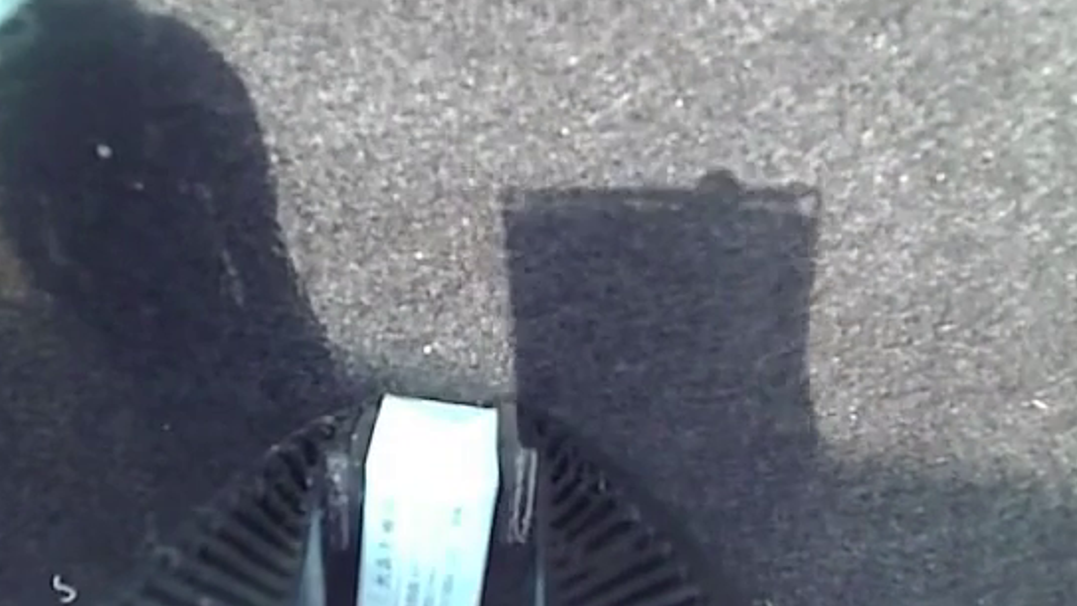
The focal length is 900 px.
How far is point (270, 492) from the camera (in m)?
0.106
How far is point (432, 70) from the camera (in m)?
0.102
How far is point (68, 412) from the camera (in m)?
0.124
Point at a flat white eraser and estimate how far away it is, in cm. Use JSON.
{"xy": [418, 567], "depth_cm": 11.2}
